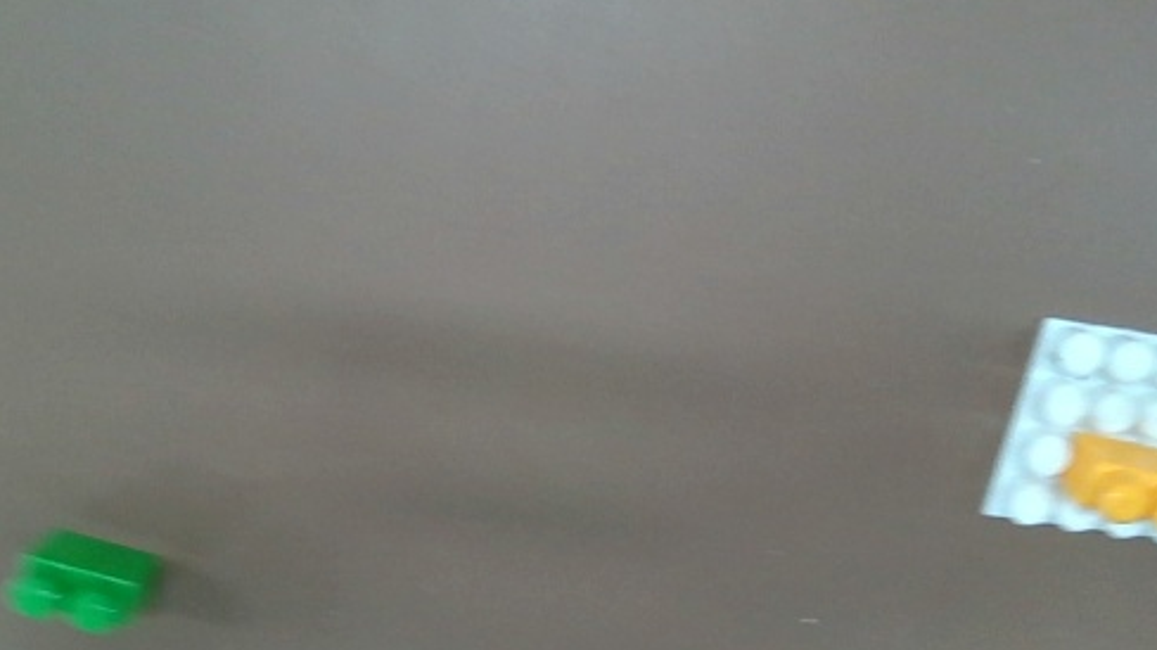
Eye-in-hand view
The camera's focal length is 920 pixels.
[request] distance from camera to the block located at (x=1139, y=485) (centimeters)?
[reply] Roughly 50.8 centimetres
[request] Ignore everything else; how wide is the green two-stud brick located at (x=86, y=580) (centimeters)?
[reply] Roughly 5.7 centimetres
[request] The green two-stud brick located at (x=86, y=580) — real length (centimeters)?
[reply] Roughly 8.5 centimetres
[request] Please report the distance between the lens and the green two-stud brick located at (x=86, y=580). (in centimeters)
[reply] Roughly 52.4 centimetres
